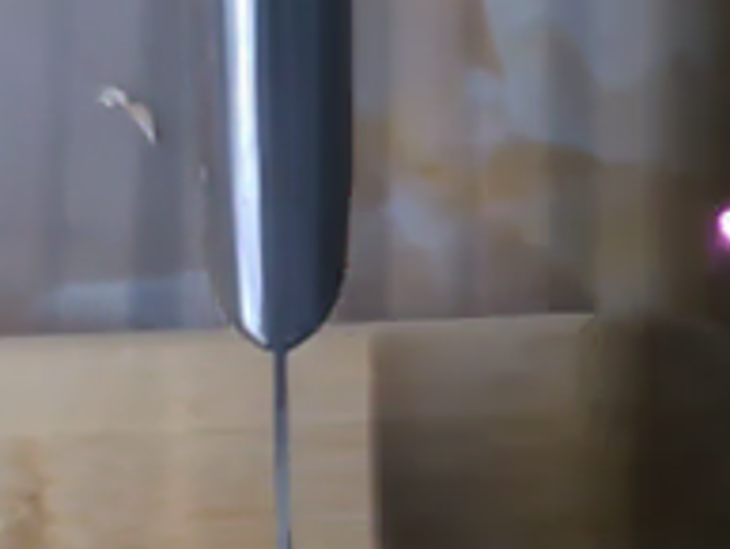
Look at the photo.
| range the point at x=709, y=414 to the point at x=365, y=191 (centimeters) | 8 |
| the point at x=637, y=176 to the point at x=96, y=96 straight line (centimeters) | 11 |
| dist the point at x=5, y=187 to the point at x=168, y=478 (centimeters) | 7 |
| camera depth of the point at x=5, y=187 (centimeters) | 33 |
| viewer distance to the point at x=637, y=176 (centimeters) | 33 |
